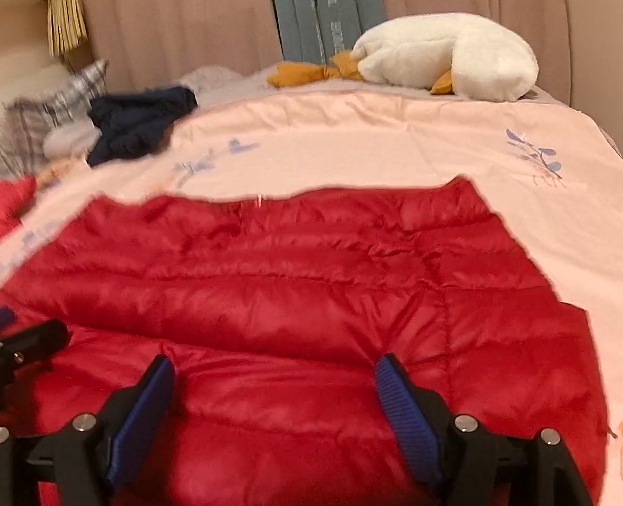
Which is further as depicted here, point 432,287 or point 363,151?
point 363,151

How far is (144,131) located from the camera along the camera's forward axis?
25.29 inches

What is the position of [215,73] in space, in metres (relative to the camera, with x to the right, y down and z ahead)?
(-0.407, -0.822, 1.257)

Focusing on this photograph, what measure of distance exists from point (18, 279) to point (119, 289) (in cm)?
14.6

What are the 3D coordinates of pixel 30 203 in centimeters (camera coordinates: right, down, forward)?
(-70.4, -14.4, 58.6)

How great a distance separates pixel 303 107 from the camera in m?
0.633

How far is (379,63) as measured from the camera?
2.264 ft

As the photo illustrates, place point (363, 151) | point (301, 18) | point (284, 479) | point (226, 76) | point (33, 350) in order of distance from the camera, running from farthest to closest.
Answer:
point (226, 76) > point (301, 18) > point (363, 151) > point (33, 350) > point (284, 479)

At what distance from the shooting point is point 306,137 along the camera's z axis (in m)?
0.588

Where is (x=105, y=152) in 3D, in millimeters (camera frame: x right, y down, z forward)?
(-516, -269, 679)

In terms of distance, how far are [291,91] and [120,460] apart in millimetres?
791

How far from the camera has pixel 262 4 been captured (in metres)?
1.063

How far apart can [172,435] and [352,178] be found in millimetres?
378

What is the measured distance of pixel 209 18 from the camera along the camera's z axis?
44.33 inches

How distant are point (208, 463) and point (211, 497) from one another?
13 mm

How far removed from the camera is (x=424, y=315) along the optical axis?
128 millimetres

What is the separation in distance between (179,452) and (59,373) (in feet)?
0.268

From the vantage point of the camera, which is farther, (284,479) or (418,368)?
(418,368)

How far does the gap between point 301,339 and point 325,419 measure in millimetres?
34

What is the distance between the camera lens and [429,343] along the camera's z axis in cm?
12.0

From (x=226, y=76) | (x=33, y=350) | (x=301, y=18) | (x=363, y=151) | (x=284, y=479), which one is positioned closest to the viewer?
(x=284, y=479)

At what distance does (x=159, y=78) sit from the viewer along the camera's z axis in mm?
1311

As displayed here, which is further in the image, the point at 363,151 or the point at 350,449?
the point at 363,151
